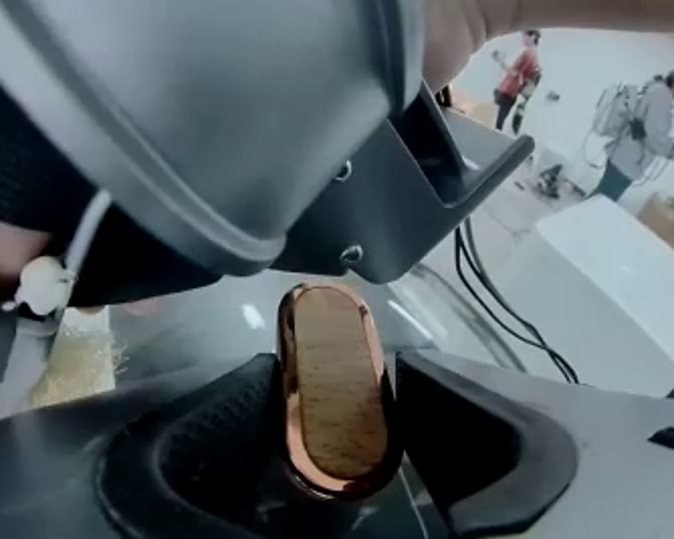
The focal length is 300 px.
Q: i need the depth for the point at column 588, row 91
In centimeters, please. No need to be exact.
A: The depth is 310cm.
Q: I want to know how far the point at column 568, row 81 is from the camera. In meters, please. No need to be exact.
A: 3.26m.
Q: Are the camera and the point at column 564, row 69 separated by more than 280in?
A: No.
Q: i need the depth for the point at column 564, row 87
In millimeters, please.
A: The depth is 3345mm.
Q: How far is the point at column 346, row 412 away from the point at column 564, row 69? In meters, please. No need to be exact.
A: They're about 5.38m apart.
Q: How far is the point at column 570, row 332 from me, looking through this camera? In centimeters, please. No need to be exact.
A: Depth: 84cm.
